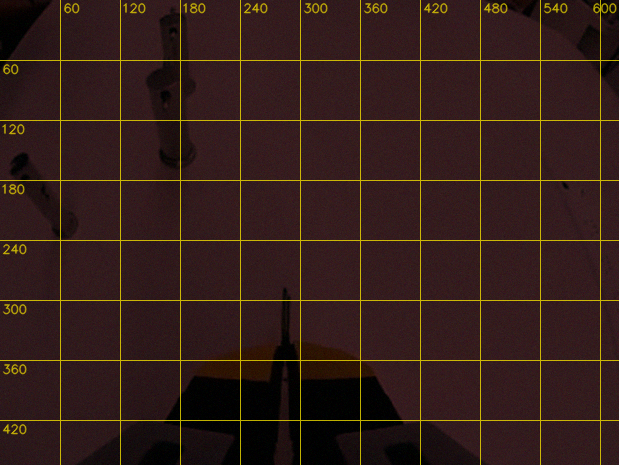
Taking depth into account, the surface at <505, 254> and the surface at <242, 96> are twenty-four centimetres apart.
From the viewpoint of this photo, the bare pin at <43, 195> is thirteen centimetres away.
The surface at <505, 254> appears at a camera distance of twenty-two centimetres.
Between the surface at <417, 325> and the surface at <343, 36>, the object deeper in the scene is the surface at <343, 36>.
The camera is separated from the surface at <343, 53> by thirty centimetres.
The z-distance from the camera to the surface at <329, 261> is nineteen centimetres.
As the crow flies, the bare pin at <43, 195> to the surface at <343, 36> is thirty-two centimetres.
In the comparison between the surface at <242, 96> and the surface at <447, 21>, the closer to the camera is the surface at <242, 96>.
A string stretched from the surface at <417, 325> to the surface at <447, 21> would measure forty-five centimetres.
